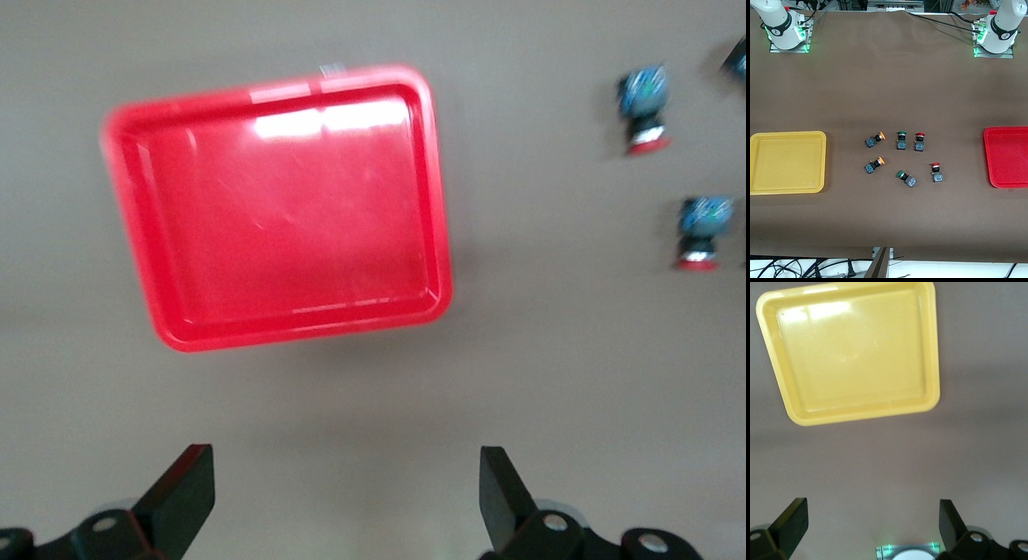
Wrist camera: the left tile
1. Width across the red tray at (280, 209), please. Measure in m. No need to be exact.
I'd say 0.33 metres.
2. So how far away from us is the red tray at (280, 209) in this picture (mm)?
496 millimetres, roughly.
